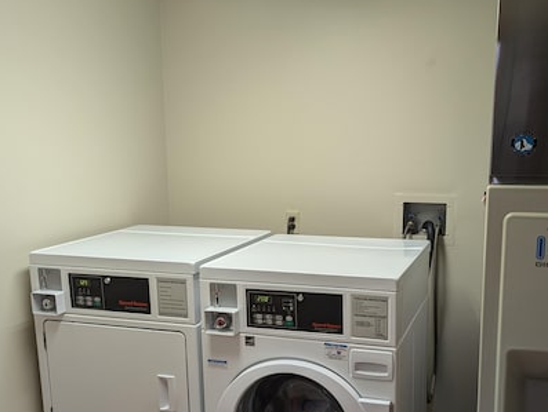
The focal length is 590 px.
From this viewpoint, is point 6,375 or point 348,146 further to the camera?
point 348,146

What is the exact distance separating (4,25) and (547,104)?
1.84m

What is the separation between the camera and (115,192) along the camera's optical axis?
275cm

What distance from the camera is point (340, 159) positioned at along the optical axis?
275cm

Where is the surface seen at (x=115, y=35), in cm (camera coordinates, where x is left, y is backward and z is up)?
(70, -275, 76)

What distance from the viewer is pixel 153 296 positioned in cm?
205

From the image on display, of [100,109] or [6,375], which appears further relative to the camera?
[100,109]

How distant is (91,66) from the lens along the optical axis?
2614 millimetres

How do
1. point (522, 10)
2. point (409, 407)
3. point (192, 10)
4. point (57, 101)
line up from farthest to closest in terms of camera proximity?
point (192, 10) > point (57, 101) > point (409, 407) > point (522, 10)

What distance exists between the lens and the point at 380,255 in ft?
6.87

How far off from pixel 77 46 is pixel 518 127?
181 centimetres

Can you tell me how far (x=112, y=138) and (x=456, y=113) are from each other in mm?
1530

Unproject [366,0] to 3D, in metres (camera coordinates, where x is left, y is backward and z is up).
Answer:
(-0.41, -2.63, 0.91)

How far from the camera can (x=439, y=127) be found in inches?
101

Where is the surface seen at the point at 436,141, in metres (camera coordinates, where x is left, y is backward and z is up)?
(-0.72, -2.56, 0.29)

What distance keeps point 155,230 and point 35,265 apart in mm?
597

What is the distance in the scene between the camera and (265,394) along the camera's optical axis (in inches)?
78.3

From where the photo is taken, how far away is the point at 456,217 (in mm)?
2550

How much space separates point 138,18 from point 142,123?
49cm

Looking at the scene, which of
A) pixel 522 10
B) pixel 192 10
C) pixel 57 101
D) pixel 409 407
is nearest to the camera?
pixel 522 10

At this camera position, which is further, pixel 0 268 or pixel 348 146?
pixel 348 146

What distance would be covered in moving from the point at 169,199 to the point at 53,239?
82 centimetres

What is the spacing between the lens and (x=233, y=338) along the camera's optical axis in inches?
75.4
